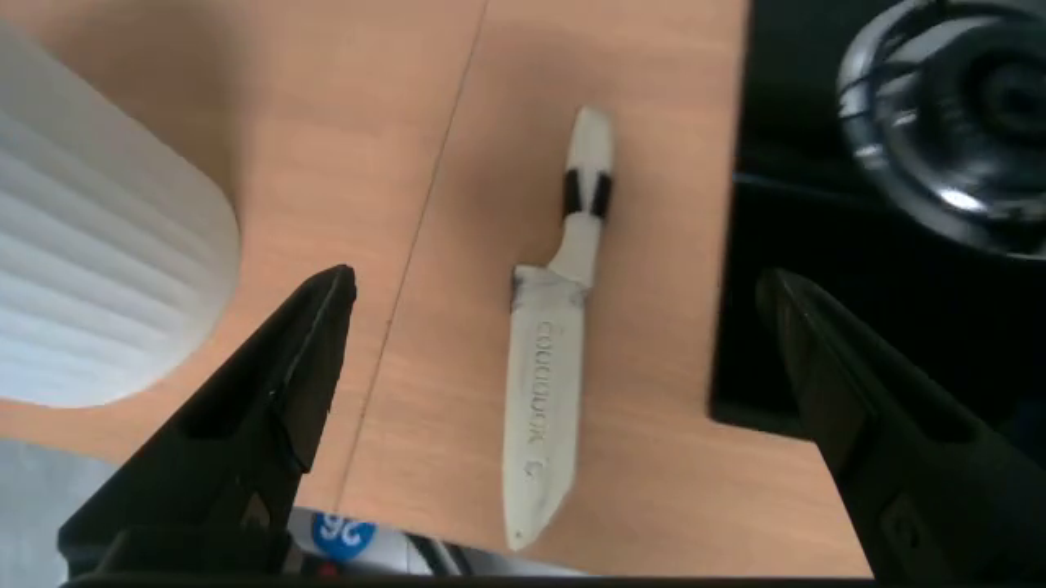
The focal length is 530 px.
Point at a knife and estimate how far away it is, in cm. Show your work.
Position in the image: (549, 288)
Endpoints: (521, 547), (577, 114)
Span in the image = sqrt((577 - 521)^2 + (547 - 114)^2) = 437 px
Real span ≈ 27.2 cm
Depth = focal length * real span / span in the image = 530 * 27.2 / 437 = 33.0 cm
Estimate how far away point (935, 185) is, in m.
0.359
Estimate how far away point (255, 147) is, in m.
0.371
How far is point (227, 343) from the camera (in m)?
0.326
